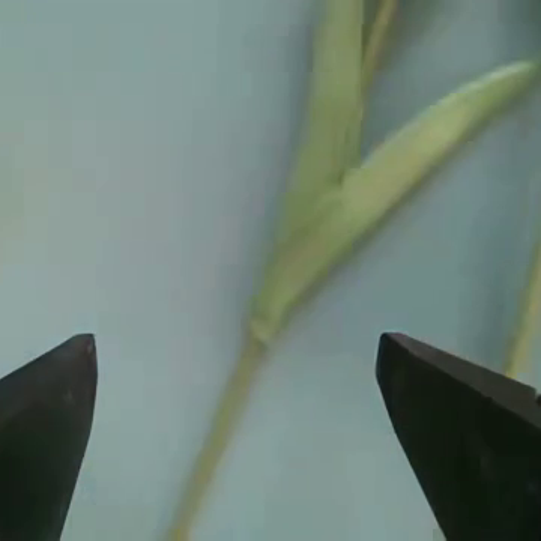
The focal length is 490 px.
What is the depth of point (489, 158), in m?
0.124
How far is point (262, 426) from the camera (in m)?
0.160
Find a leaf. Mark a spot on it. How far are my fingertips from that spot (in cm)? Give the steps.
Where the fingertips would meet: pixel (249, 353), depth ≈ 10.9 cm
Leaf: pixel (350, 211), depth ≈ 13.0 cm
Forward = object depth - fingertip depth = 13.0 - 10.9 = 2.1 cm
Right of the fingertips ≈ 2.9 cm
Down from the fingertips ≈ -3.4 cm
Distance = √(forward² + right² + down²) = √(2.1² + 2.9² + (-3.4)²) = 4.9 cm
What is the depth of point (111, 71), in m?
0.158
